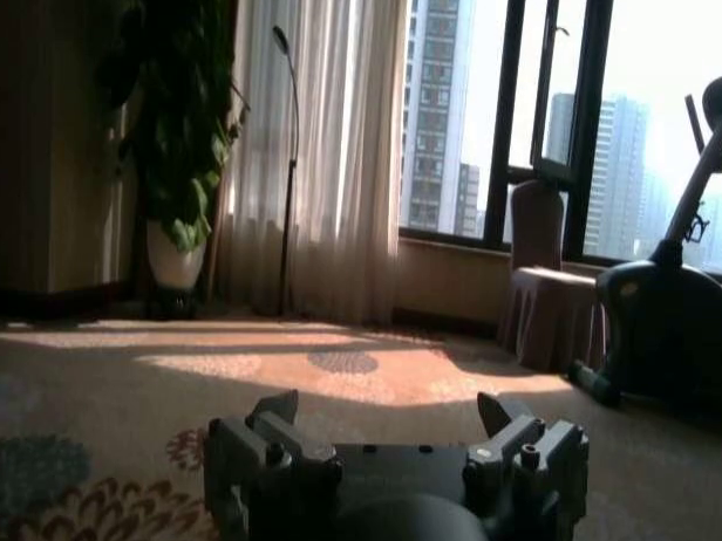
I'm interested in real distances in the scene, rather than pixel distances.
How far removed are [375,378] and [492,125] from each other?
186.7 centimetres

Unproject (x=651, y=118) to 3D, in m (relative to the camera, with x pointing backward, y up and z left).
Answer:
(-2.715, 0.833, -2.126)

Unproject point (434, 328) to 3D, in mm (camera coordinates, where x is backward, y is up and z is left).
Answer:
(-2777, -319, -539)

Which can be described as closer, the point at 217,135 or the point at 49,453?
the point at 49,453

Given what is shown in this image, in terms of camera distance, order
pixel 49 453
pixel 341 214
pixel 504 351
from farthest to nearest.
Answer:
pixel 341 214
pixel 504 351
pixel 49 453

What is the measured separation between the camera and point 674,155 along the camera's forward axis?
2.705 metres

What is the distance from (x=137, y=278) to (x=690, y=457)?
2959 millimetres

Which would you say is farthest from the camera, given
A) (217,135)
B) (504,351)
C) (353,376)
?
(504,351)

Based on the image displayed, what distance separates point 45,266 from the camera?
1.926 meters

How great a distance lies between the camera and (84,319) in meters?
1.986

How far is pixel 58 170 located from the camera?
6.361ft

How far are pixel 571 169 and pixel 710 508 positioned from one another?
6.756ft

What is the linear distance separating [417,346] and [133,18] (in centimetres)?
208.2

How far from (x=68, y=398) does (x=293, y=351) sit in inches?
36.55

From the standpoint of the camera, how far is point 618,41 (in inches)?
107.18

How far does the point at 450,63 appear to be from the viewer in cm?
283.7

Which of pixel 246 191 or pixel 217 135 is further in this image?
pixel 246 191

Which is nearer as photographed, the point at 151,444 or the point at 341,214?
the point at 151,444

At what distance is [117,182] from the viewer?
233.3 cm

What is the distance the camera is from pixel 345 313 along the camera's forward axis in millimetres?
2682

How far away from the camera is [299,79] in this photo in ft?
8.973

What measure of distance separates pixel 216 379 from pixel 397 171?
1688mm

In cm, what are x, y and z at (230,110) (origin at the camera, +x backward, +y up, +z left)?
(-242.3, 76.4, 83.2)
